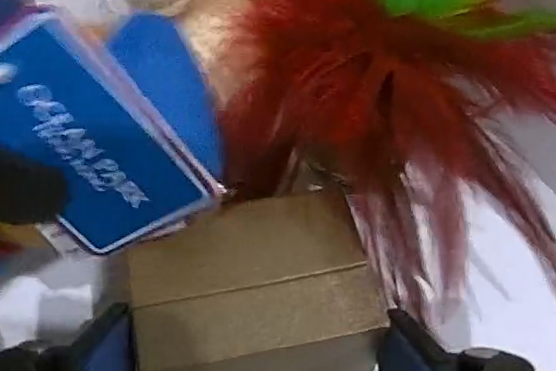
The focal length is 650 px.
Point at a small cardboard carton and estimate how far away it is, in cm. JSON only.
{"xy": [260, 315], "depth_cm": 13.3}
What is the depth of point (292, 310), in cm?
13.3
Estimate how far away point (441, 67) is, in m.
0.160
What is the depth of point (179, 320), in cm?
13.2
